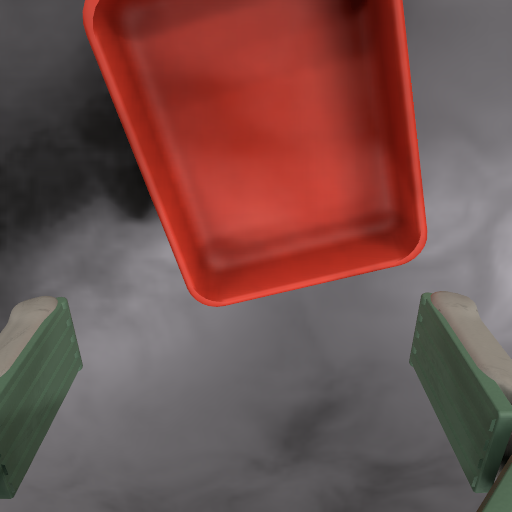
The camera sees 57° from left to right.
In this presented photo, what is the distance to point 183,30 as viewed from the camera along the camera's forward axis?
141 mm

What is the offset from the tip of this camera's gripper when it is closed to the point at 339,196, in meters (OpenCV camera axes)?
(0.033, -0.042, 0.031)

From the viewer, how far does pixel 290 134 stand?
0.156 meters

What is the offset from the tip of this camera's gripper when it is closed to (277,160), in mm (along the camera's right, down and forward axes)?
(10, -53, 25)

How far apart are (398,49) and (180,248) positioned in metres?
0.085

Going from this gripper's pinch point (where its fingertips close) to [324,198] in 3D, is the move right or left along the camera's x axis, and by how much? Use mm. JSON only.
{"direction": "right", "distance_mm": 27}

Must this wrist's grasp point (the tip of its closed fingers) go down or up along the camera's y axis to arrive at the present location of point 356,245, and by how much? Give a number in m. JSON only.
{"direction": "up", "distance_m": 0.024}

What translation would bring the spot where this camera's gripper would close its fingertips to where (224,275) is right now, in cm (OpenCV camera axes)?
(-0.9, -1.4, 3.9)

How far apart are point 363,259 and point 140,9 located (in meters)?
0.103

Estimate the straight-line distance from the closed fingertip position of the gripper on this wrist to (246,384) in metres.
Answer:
0.085

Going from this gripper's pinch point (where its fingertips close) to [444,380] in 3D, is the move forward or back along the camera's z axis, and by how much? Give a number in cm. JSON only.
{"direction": "back", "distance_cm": 2.1}

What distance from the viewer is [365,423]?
0.223 metres

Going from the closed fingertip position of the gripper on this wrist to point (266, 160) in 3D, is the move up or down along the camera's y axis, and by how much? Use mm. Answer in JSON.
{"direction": "up", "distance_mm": 53}

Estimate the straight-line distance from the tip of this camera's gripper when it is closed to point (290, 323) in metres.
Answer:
0.064

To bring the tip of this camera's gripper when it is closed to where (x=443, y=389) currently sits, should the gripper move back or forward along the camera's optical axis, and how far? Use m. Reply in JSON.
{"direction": "back", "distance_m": 0.020}

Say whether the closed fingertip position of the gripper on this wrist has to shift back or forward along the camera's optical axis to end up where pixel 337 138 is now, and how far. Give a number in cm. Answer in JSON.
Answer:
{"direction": "forward", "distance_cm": 2.2}

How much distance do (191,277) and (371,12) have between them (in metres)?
0.097

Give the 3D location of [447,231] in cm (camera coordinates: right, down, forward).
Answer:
(7.2, -0.9, 17.6)

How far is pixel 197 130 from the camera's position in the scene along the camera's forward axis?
0.155m

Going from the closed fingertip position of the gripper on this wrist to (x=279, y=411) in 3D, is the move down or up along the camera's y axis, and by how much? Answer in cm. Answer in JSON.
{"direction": "down", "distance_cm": 5.2}
